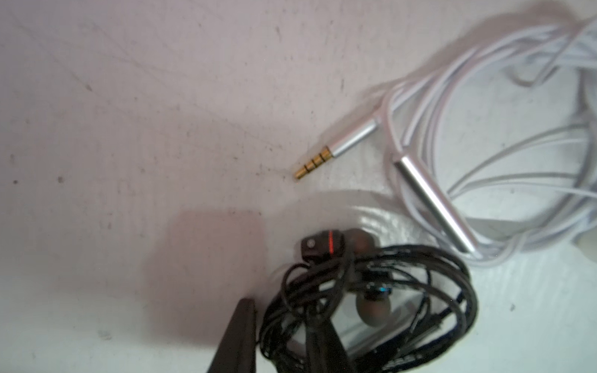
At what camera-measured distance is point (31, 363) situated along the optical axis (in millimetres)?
102

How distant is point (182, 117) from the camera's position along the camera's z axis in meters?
0.077

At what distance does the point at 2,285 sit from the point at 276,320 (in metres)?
0.105

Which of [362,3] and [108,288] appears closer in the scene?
[362,3]

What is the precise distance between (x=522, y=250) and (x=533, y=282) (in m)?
0.015

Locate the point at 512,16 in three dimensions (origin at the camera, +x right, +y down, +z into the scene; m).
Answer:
(0.062, -0.046, 0.073)

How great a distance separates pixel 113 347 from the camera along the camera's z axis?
101mm

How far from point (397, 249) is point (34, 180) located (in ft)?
0.402

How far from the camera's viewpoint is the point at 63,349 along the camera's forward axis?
0.100 metres

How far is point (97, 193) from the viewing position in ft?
0.272

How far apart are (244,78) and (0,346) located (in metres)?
0.141

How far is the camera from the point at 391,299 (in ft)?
0.324

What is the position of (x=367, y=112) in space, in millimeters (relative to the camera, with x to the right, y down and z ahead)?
(22, -22, 79)

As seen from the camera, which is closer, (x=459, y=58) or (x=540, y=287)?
(x=459, y=58)

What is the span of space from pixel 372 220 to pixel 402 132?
0.097 feet

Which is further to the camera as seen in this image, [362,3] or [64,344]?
[64,344]

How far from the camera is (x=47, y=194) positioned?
0.270 feet

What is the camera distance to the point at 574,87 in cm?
7.9

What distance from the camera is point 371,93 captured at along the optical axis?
0.078 metres

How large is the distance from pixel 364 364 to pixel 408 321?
0.023m

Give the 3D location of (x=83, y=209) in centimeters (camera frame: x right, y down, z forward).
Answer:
(-7.5, 0.7, 8.4)
